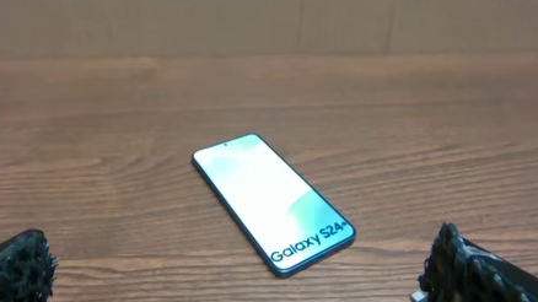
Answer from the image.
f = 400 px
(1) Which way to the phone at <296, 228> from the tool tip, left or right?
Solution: My answer: right.
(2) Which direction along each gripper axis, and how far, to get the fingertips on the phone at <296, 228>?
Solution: It's 39 mm right, 145 mm down and 167 mm forward in the gripper's frame.
